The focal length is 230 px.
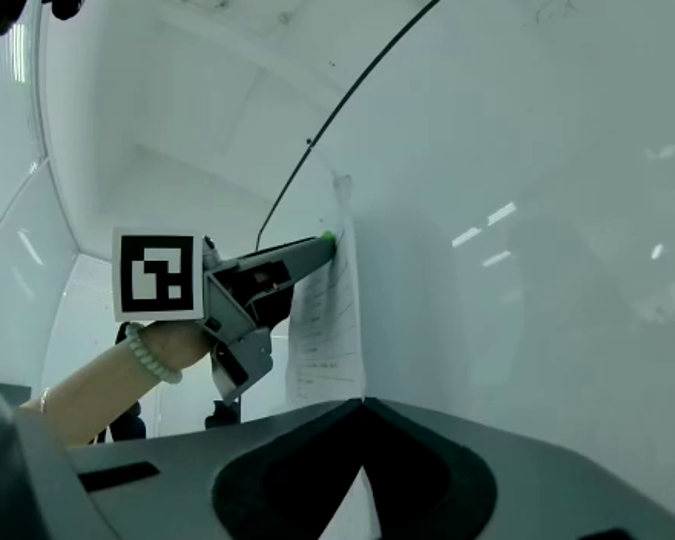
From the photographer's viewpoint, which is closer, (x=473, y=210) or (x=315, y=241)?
(x=473, y=210)

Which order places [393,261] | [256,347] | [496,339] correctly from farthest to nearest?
[256,347]
[393,261]
[496,339]

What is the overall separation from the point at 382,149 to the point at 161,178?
10.645 ft

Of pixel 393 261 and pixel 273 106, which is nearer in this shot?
pixel 393 261

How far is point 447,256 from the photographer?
4.92 inches

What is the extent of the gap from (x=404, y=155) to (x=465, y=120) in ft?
0.203

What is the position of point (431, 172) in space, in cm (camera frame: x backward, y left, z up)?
(-15.4, -6.7, 7.2)

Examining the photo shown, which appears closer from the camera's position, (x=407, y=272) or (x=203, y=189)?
(x=407, y=272)

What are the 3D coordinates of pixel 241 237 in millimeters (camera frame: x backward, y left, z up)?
(-2866, 1217, 423)

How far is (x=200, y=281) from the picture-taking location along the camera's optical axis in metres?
0.156

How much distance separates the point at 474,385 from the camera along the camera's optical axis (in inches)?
3.52

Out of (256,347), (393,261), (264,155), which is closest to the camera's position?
(393,261)

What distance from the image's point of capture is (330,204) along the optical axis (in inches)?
11.69

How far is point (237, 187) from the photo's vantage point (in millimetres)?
2997

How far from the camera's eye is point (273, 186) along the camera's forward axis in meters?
3.008

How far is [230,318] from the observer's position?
170mm

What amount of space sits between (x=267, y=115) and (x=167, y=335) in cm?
263.2

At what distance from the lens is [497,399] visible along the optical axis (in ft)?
0.256

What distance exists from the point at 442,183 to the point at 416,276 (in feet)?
0.219

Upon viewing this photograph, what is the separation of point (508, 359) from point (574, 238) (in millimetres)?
60

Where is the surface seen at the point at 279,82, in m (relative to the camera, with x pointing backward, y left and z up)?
(-1.836, 0.566, 1.743)

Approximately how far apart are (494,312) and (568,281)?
36mm

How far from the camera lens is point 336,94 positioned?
6.394 ft
